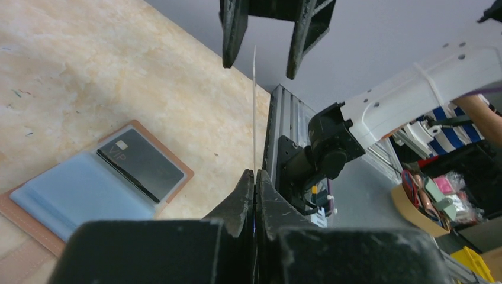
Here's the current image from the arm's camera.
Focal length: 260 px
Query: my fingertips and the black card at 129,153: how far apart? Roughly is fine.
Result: 0.20 m
